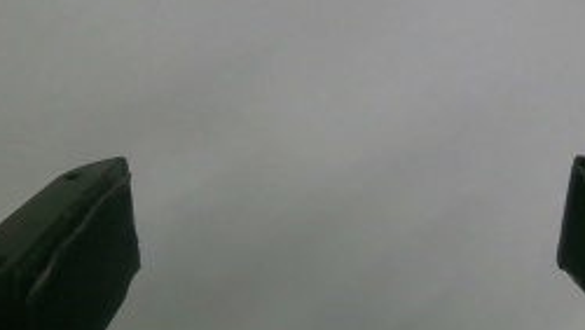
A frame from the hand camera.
pixel (62, 165) observed depth: 14.4 centimetres
range to pixel (558, 190): 19.4 centimetres
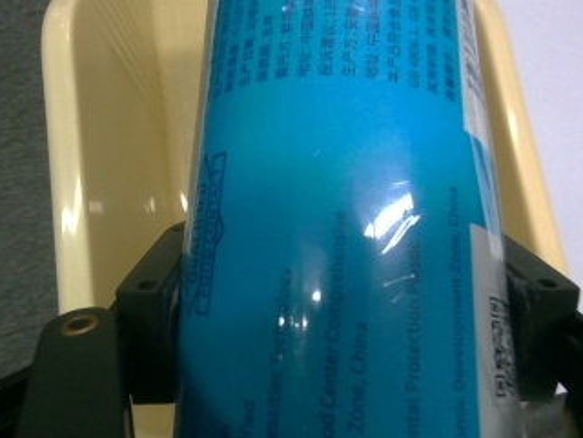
pixel (221, 181) observed depth: 7.0 centimetres
range to pixel (234, 234): 6.6 centimetres
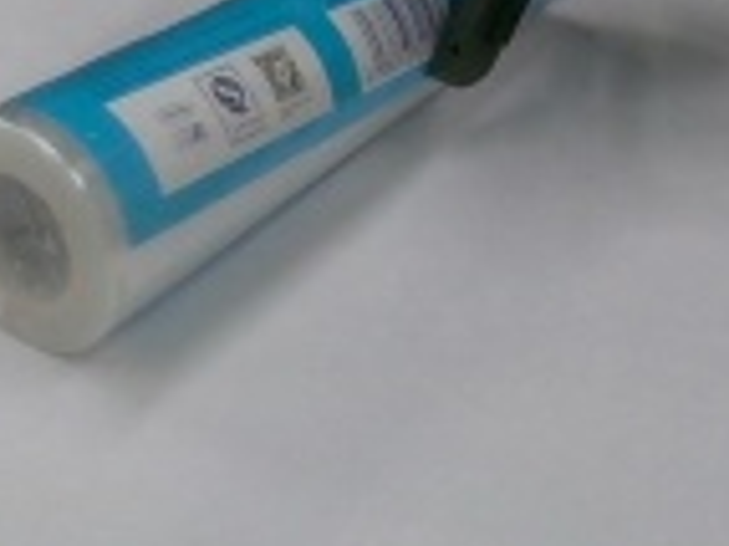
pixel (28, 237) observed depth: 25.6 centimetres
range to pixel (415, 395): 26.8 centimetres
